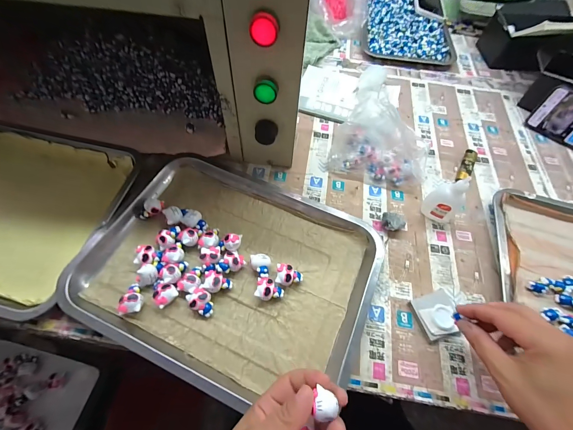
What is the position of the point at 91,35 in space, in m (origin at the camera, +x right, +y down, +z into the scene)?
(-0.342, -0.315, 0.473)

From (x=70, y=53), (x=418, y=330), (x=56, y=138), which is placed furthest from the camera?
(x=70, y=53)

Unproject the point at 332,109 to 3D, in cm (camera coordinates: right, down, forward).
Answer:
(8.7, -19.9, 51.0)

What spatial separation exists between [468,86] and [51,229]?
83.4cm

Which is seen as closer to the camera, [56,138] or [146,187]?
[146,187]

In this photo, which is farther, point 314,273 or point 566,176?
point 566,176

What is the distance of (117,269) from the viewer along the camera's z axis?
0.347 m

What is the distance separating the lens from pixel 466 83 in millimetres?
580

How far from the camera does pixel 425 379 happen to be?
308mm

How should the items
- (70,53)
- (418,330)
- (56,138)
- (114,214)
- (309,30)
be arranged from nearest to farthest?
(418,330) → (114,214) → (56,138) → (70,53) → (309,30)

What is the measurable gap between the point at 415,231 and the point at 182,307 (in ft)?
1.116

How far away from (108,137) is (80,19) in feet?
0.720

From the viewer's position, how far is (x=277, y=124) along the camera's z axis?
1.222 ft

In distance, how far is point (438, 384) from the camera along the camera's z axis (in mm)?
305

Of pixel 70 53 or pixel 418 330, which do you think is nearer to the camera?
pixel 418 330

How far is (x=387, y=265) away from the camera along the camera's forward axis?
37.2cm

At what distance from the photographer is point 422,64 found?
0.605 meters

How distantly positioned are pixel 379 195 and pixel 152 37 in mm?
481

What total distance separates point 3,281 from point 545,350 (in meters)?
0.601

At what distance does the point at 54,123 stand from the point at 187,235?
336 mm

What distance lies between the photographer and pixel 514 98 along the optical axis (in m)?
0.550

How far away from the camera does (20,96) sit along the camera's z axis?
484 millimetres

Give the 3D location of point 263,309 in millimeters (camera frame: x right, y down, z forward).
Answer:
(-29, 116, 332)
